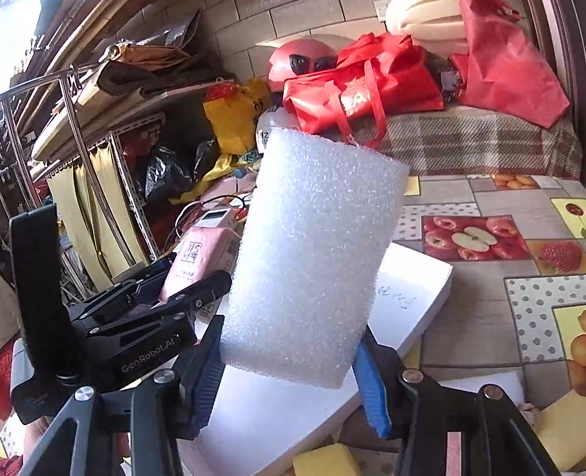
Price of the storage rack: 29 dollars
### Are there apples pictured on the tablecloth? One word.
Yes

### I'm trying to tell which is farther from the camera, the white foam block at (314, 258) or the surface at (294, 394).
The surface at (294, 394), it's more distant.

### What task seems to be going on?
The gripper seems to be picking up or placing a piece of white foam at a white tray or box.

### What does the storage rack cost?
The storage rack costs 29 dollars.

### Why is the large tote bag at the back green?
The large tote bag at the back is red, not green.

